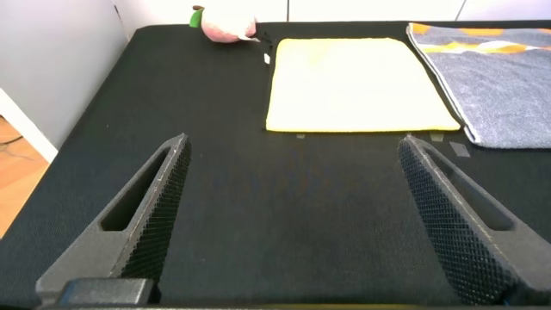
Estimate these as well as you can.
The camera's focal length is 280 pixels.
Which is closer to the camera if you compare the point at (498,124) and the point at (196,189)? Answer in a sentence. The point at (196,189) is closer to the camera.
Depth estimate for the point at (132,198), please. Tell me briefly. 9 centimetres or so.
What's the depth to the point at (244,166)? Answer in a sentence. Its depth is about 38 centimetres.
Camera-to-point at (288,178) range? Tell me briefly. Close to 37 centimetres.
